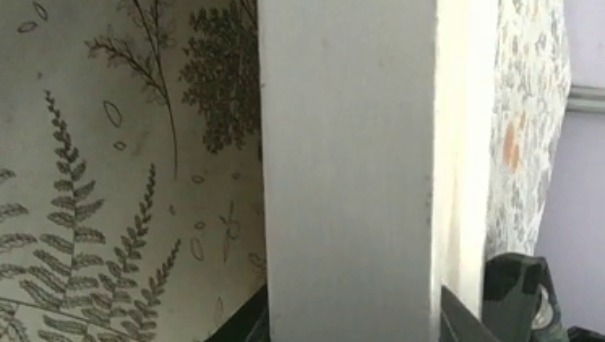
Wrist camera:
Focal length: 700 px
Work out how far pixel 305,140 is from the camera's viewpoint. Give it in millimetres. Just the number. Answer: 103
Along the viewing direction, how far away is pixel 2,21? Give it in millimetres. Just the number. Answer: 162
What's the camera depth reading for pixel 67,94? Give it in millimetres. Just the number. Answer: 180
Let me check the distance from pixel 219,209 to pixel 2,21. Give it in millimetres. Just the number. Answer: 101
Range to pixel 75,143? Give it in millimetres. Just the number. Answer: 184
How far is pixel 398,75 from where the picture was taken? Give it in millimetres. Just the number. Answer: 97
